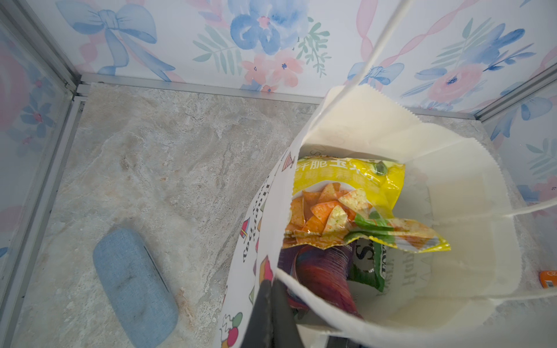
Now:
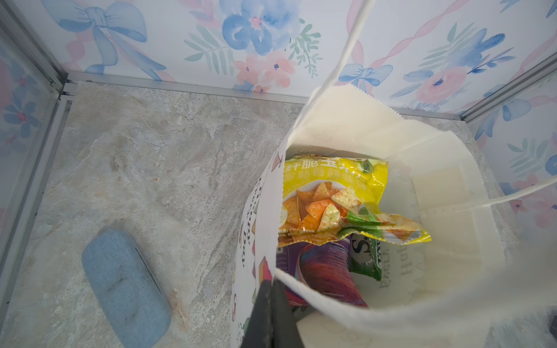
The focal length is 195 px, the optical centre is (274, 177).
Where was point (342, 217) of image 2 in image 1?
[350, 220]
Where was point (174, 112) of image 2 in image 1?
[182, 112]
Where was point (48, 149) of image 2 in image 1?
[62, 148]
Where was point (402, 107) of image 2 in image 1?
[414, 106]
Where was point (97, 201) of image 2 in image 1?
[107, 199]
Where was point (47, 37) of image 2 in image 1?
[62, 40]
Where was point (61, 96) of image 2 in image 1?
[74, 97]
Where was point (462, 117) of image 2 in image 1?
[477, 117]
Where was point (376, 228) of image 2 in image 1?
[387, 233]
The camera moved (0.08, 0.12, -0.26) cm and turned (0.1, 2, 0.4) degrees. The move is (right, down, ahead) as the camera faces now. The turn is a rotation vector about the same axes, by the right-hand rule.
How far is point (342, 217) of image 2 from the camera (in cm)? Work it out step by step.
In image 1: (350, 220)
Lens distortion: small
Corrected for the turn = (350, 220) rotated by (-0.1, -2, -0.4) degrees = (343, 219)
Shift in y = 219 - 217 = 2 px, too small to triangulate
Depth by eye ≈ 18.7 cm
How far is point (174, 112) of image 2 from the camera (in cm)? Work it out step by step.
In image 1: (182, 112)
Lens distortion: small
Corrected for the turn = (182, 112) rotated by (-0.1, -2, -0.4) degrees = (173, 112)
Shift in x = 173 - 174 = -1 px, too small to triangulate
Depth by eye ≈ 40.6 cm
